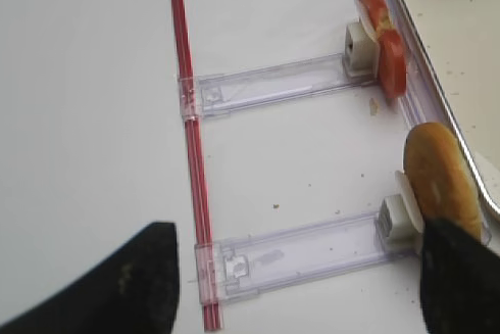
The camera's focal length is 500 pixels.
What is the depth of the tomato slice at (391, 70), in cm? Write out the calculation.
Real size ≈ 4.9 cm
Edge pixels: (391, 29), (391, 99)
Size in pixels = 99 - 29 = 70 px
Distance from the camera = focal length · real size / size in pixels = 500 · 4.9 / 70 = 35.0 cm
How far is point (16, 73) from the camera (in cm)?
41.7
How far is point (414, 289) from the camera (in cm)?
31.4
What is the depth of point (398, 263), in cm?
32.2
